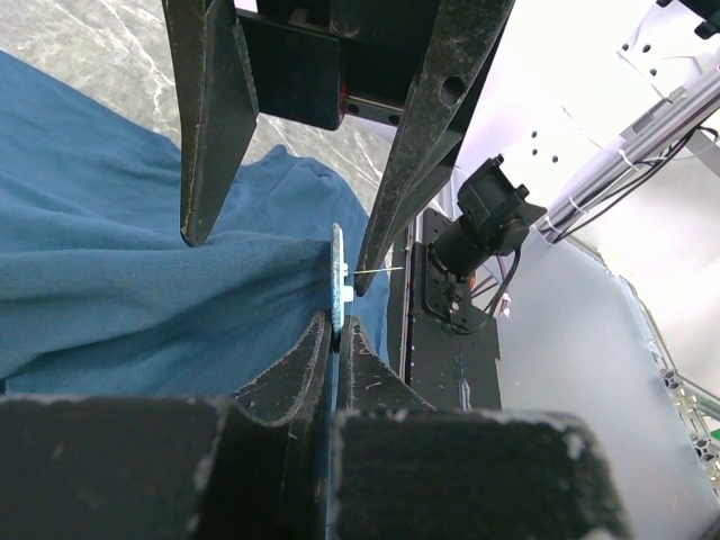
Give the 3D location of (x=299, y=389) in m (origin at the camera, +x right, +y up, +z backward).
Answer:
(-0.011, -0.023, -0.085)

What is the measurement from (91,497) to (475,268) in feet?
1.776

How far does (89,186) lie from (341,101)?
0.275m

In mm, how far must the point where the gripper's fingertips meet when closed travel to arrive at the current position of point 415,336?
326

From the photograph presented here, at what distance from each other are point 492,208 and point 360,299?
0.581ft

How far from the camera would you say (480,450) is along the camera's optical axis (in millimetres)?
32

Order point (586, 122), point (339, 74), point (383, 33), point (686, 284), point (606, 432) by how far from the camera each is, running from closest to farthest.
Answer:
point (383, 33)
point (339, 74)
point (586, 122)
point (606, 432)
point (686, 284)

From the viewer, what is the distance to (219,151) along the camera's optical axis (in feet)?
0.568

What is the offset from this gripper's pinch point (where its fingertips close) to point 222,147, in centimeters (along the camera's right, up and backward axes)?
(-4.8, 6.7, -2.5)

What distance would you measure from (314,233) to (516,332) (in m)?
0.296

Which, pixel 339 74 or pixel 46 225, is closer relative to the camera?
pixel 339 74

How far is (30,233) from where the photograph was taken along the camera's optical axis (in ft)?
1.018

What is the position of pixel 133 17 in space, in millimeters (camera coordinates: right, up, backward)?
(-288, 327, -557)

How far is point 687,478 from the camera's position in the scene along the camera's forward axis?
57.7cm

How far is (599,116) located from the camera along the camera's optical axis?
40.6 centimetres

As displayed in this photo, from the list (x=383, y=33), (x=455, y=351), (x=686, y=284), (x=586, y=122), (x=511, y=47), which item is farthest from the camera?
(x=686, y=284)

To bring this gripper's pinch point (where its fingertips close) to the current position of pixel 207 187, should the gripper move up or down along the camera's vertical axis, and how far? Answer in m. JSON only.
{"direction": "up", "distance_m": 0.051}

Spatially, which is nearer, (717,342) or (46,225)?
(46,225)

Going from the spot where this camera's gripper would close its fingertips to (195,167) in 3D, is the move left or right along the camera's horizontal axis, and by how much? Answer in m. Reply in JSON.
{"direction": "left", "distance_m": 0.054}

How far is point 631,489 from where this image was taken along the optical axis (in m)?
0.497

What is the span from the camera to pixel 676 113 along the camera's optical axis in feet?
2.159

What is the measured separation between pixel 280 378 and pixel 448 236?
1.550 feet

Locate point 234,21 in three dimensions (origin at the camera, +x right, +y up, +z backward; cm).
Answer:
(-4.5, 9.0, -15.7)

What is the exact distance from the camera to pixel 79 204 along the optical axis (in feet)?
1.145

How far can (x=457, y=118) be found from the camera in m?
0.168

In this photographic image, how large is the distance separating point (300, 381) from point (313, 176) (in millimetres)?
431
